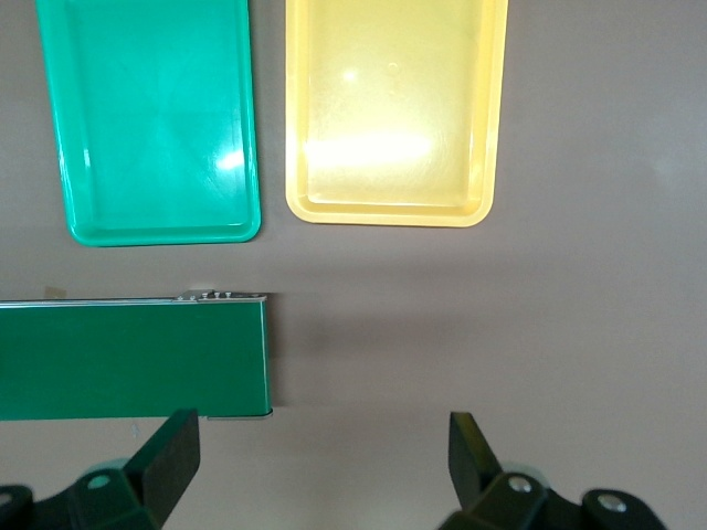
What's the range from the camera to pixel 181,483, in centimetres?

Somewhere near 13.6 centimetres.

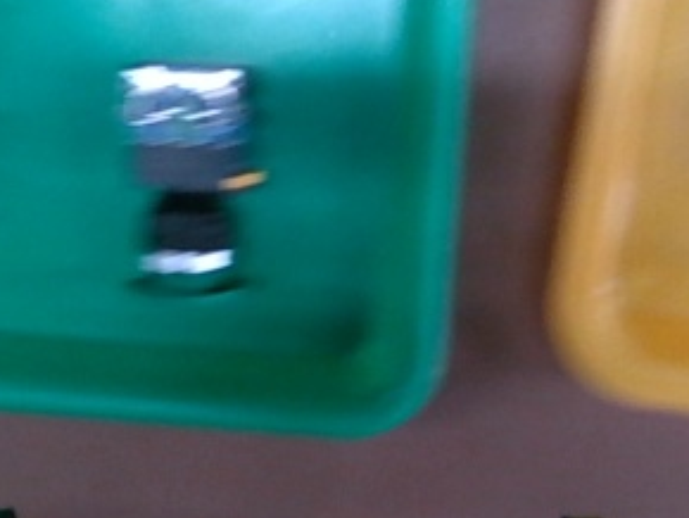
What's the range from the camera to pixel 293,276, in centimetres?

Somewhere near 32.4 centimetres.

